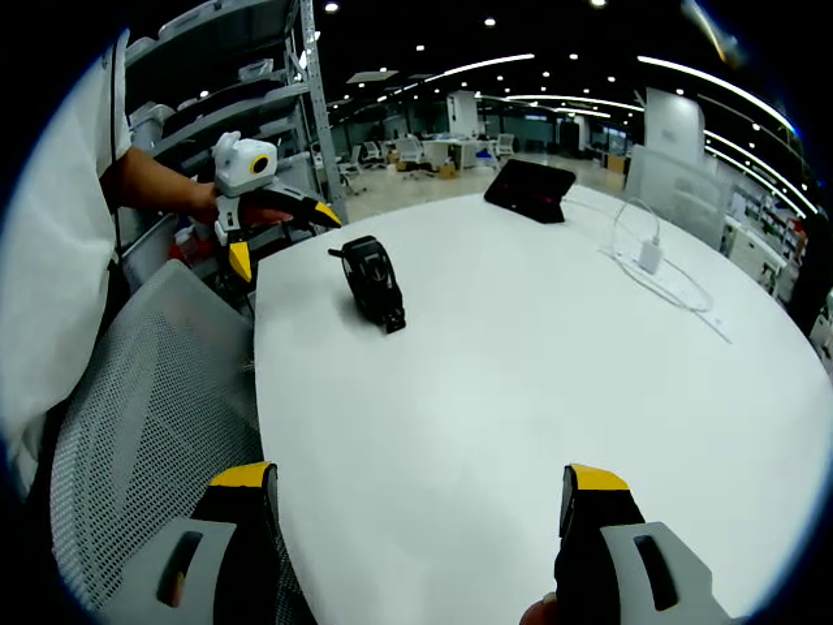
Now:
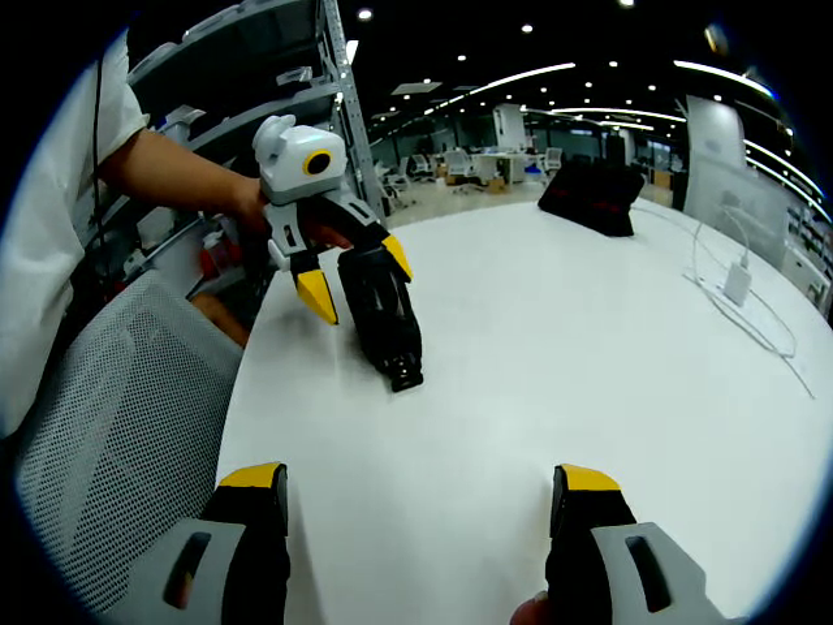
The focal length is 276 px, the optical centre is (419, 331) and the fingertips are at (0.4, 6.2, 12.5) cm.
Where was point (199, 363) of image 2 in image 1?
[222, 341]
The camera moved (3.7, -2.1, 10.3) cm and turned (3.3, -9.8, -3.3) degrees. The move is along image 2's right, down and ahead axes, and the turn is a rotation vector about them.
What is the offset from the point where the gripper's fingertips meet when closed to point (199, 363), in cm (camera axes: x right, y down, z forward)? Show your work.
In image 1: (222, 341)
Lens distortion: too large to triangulate
Estimated depth ~ 22.8 cm
Right of the camera ~ -23.9 cm
Down from the camera ~ 3.5 cm
Offset = (right, down, depth) - fingertips = (-23.9, 3.5, 22.8) - (0.4, 6.2, 12.5) = (-24.3, -2.7, 10.3) cm
Between the fingers? no
